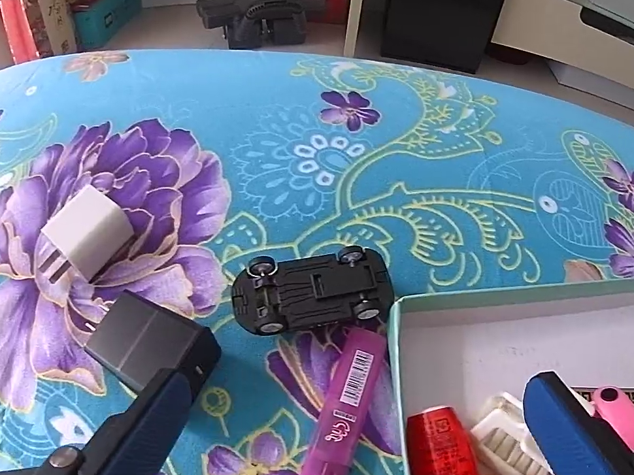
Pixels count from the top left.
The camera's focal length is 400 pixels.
How far off is the purple tube at (326, 467) from the black toy car at (308, 293)?
Answer: 0.078m
Camera-to-white charger at (90, 228) range?
Answer: 0.184m
Along whichever side is longest, how long is the black toy car at (308, 293)?
Answer: 0.075m
